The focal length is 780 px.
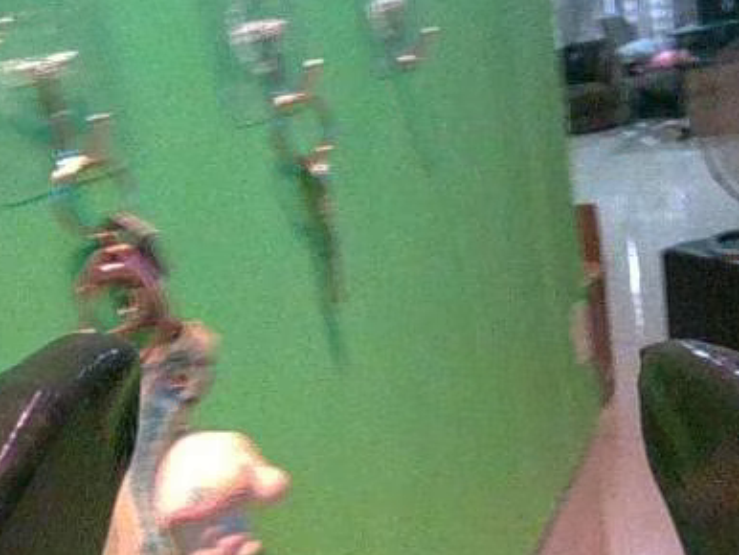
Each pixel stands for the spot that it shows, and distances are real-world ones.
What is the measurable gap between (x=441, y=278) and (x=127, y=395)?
298mm

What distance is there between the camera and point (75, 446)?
0.246 feet

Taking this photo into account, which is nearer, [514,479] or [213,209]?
[213,209]

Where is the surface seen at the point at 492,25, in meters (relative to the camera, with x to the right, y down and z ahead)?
(0.069, -0.141, 0.445)

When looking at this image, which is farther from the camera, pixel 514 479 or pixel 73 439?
pixel 514 479

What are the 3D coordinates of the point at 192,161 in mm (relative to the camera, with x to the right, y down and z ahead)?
(-54, -35, 235)

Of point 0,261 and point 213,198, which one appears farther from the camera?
point 213,198

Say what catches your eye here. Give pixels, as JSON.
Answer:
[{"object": "pale charm", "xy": [190, 502]}]

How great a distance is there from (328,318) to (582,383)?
0.34 m

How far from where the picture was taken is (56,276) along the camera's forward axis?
0.626 ft

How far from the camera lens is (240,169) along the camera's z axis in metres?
0.25

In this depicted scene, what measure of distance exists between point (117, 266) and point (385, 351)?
15.3 cm

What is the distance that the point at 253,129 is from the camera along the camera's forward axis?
261 millimetres

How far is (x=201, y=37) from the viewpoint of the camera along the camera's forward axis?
0.24 metres

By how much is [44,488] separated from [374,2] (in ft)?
0.97

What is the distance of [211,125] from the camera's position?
0.795 feet

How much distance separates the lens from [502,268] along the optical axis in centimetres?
44.8

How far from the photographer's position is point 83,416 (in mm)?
77
